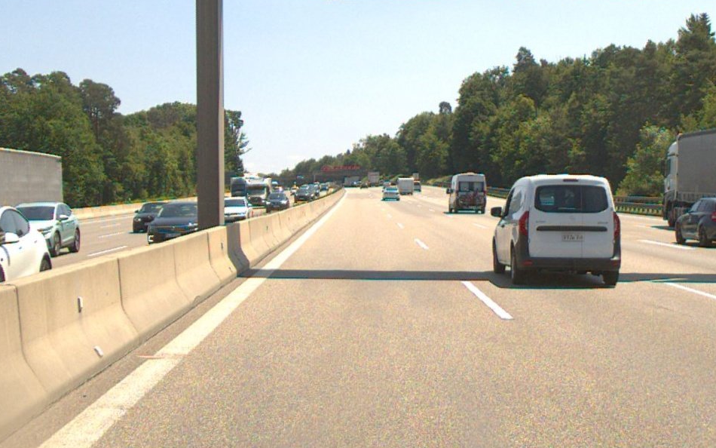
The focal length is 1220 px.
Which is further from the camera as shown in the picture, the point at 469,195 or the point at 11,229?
the point at 469,195

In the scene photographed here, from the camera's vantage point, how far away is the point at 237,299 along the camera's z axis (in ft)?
55.1

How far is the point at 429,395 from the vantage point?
30.0ft

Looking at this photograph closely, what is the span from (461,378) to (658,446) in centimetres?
275

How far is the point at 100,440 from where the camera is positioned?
7.41 meters

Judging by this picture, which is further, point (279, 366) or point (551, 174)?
point (551, 174)

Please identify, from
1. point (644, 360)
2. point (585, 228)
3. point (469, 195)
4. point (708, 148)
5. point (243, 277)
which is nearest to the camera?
point (644, 360)

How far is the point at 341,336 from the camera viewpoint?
12.8 metres

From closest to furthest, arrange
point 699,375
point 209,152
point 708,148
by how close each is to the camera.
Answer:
point 699,375
point 209,152
point 708,148

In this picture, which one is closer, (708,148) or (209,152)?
(209,152)

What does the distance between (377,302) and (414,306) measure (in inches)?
29.6

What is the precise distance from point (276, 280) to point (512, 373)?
399 inches

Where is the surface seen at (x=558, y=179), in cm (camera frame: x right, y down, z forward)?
(314, -66, 1898)

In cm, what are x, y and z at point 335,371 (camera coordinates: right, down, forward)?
(-19, 119, 1039)

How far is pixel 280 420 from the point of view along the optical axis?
320 inches

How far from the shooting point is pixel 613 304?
1637 centimetres

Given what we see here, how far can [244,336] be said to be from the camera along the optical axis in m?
12.7

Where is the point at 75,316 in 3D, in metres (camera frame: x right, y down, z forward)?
(-2.31, 0.72, 10.05)

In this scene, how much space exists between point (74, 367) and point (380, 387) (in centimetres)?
235

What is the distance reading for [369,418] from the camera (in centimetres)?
821

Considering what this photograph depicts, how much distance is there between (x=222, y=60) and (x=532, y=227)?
28.9 feet

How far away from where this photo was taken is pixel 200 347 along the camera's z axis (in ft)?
38.5

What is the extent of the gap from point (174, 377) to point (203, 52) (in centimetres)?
1548
